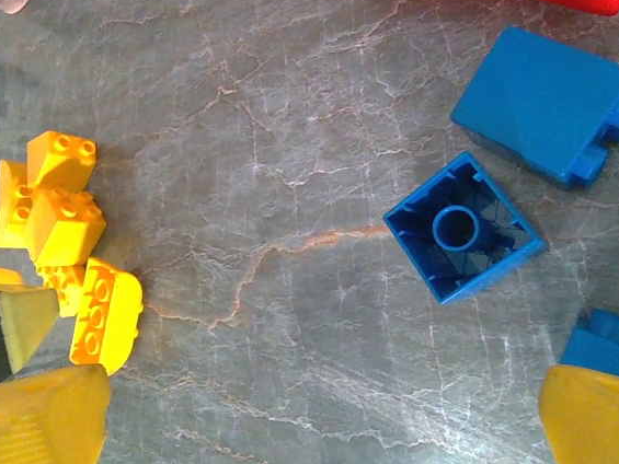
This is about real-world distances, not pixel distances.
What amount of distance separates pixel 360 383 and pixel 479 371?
49 millimetres

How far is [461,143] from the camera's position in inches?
6.34

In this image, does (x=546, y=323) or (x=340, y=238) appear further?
(x=340, y=238)

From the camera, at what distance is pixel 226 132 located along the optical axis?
0.232m

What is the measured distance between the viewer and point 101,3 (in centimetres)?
31.4

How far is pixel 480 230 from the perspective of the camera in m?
0.117

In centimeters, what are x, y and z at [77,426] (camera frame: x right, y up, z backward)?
(-4.5, -3.7, -8.4)

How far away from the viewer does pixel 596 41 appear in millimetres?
137

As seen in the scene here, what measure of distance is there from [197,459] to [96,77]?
263mm

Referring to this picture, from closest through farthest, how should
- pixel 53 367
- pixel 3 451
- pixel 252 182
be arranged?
pixel 3 451, pixel 252 182, pixel 53 367

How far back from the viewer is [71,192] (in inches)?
11.92

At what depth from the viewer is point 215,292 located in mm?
229

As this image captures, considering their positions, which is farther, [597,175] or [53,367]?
[53,367]

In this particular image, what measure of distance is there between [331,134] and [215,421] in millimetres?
157

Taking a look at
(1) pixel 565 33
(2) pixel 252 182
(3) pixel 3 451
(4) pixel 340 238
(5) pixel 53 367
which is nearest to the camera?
(3) pixel 3 451

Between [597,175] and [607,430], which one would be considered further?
[597,175]

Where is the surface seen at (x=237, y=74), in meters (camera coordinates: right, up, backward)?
(-0.039, 0.085, -0.230)

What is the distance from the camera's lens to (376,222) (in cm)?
17.9

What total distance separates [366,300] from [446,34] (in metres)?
0.112

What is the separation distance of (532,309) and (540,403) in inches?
2.30

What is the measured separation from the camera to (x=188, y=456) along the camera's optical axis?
232 millimetres

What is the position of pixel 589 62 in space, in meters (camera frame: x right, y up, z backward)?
(0.076, 0.046, -0.111)

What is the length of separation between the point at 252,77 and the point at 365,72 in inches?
2.65
